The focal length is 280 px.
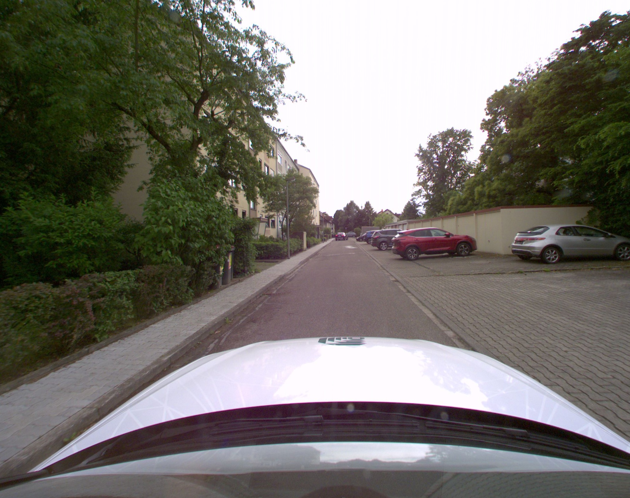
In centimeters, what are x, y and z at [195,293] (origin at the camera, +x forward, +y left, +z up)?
(656, 261, -94)

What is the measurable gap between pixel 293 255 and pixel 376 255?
16.9 ft

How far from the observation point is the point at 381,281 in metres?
8.37

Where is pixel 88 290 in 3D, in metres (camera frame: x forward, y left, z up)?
(3.78, 2.77, -0.49)

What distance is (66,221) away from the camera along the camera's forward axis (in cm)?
469

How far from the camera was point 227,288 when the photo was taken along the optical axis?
7650mm

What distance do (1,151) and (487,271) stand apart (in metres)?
13.5

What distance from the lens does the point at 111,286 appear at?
4061mm

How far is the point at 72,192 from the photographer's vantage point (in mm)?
9126

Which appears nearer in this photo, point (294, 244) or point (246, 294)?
point (246, 294)

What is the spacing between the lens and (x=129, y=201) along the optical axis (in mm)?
16223

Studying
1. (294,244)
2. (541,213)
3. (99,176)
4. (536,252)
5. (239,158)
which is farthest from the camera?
(294,244)

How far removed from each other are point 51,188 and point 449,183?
157 ft

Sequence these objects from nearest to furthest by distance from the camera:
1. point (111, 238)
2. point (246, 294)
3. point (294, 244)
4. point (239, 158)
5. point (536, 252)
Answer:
point (111, 238) → point (246, 294) → point (239, 158) → point (536, 252) → point (294, 244)

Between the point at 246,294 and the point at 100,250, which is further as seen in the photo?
the point at 246,294

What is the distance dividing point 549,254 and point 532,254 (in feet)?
1.70

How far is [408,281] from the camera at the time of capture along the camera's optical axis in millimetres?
8186

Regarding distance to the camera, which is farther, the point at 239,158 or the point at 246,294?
the point at 239,158

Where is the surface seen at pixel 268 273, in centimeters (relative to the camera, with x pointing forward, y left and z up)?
(1045, 163, -84)

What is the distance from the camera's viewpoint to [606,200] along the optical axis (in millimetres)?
11888

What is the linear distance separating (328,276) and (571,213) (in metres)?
12.7

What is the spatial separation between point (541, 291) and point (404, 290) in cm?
313

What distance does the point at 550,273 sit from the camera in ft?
27.1
